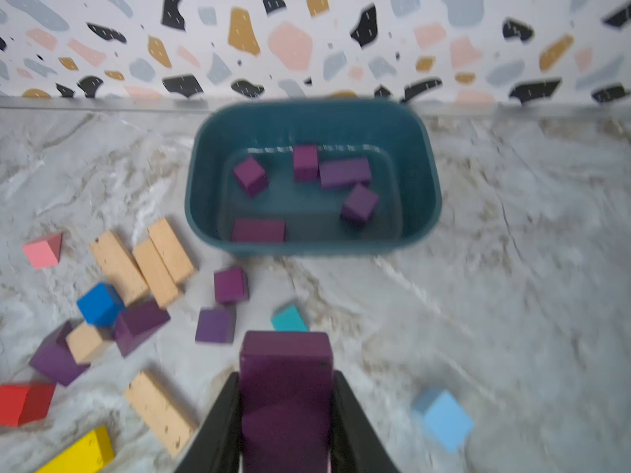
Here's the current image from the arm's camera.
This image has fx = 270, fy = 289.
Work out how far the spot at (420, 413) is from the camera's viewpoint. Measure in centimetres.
Looks like 23.7 cm.
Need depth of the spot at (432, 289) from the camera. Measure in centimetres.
The camera is 29.8 cm from the spot at (432, 289).
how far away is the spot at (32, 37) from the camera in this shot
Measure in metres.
Looks like 0.313 m.
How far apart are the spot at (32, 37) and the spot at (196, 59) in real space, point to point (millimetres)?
approx 219 mm
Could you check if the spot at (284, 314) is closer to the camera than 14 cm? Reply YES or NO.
NO.
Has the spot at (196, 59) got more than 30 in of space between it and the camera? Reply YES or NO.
NO.
